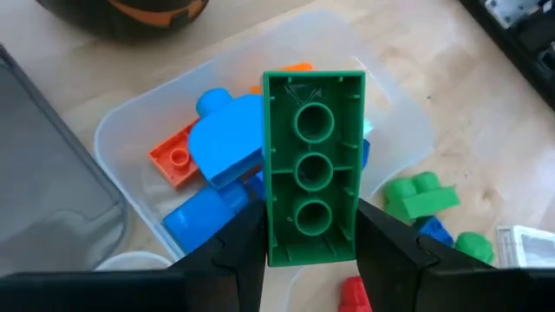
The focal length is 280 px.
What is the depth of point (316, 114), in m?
0.099
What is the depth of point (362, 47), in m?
0.333
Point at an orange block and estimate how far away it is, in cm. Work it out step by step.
Pixel: (170, 156)
Endpoints: (171, 135), (198, 173)
Span in pixels = √((198 − 171)² + (173 − 135)²) = 47 px
Actual span ≈ 3.5 cm
Depth = focal length × actual span ÷ span in pixels = 280 × 3.5 ÷ 47 = 20.9 cm
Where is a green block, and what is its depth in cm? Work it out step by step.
Pixel: (296, 204)
Endpoints: (313, 71), (313, 263)
Span in pixels = 263 − 71 = 192 px
Actual span ≈ 6.4 cm
Depth = focal length × actual span ÷ span in pixels = 280 × 6.4 ÷ 192 = 9.3 cm
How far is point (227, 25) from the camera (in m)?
0.285
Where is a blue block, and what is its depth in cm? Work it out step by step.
Pixel: (226, 137)
Endpoints: (225, 97), (225, 185)
Span in pixels = 185 − 97 = 88 px
Actual span ≈ 6.1 cm
Depth = focal length × actual span ÷ span in pixels = 280 × 6.1 ÷ 88 = 19.4 cm
